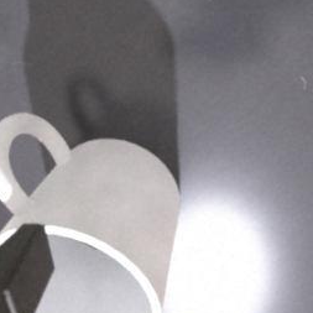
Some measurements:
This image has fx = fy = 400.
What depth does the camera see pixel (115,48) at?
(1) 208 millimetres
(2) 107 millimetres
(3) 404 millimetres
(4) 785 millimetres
1
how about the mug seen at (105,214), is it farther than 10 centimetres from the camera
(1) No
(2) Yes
2
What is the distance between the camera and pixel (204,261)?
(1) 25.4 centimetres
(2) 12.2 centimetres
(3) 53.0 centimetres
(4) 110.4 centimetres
1
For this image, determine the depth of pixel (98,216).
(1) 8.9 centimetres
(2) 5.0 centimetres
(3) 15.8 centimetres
3
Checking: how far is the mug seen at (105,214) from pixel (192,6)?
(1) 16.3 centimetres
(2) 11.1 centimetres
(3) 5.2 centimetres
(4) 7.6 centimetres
2
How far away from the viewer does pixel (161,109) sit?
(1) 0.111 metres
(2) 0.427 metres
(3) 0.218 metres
3
